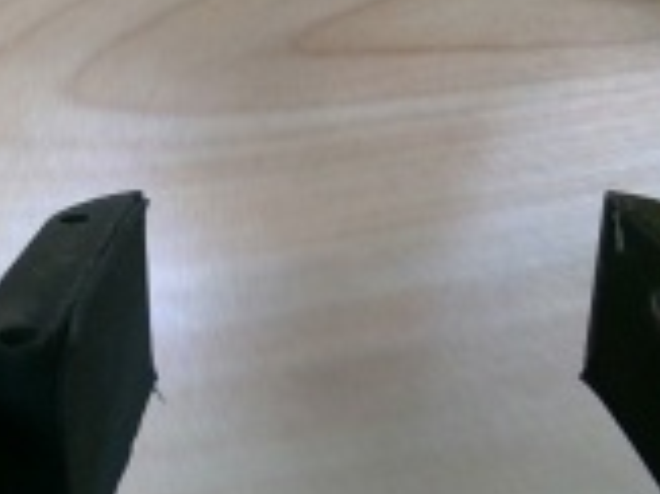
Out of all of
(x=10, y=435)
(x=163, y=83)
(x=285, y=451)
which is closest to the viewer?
(x=10, y=435)

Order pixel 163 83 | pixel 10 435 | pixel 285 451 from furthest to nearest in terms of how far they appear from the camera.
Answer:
pixel 285 451 > pixel 163 83 > pixel 10 435

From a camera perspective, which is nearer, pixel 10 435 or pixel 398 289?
pixel 10 435

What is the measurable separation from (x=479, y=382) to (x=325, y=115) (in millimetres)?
59

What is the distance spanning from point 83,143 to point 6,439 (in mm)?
90

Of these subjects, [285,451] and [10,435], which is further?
[285,451]

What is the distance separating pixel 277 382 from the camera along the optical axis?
0.168m

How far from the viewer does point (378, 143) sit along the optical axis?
0.155 m

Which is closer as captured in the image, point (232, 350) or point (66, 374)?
point (66, 374)

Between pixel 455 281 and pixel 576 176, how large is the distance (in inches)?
1.13

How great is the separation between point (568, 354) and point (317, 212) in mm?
55

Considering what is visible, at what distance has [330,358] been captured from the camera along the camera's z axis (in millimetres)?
167

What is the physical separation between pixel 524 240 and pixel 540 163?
0.014 m

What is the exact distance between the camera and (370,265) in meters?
0.162

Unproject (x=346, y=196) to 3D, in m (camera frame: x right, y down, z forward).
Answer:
(0.003, -0.009, 0.158)

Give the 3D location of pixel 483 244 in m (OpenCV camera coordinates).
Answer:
(0.028, -0.001, 0.161)

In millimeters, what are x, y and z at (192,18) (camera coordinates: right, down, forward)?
(-24, -39, 147)

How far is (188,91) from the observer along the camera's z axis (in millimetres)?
151

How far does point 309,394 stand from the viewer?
0.555 ft

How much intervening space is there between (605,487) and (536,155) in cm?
6.9

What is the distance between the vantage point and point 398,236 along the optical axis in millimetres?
160

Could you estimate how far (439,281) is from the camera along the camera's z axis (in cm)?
16.3

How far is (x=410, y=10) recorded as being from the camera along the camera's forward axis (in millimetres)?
148
